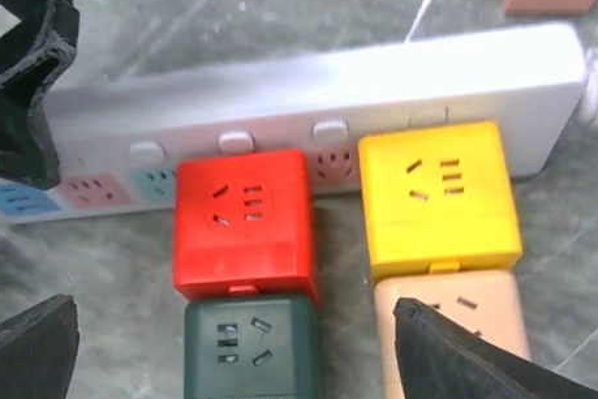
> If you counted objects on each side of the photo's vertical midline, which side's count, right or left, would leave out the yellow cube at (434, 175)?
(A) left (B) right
(A)
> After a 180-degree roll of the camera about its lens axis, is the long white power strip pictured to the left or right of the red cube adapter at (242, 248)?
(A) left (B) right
(B)
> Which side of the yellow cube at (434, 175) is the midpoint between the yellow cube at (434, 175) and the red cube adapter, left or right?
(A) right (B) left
(B)
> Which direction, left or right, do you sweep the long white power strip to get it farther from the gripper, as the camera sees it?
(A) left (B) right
(A)
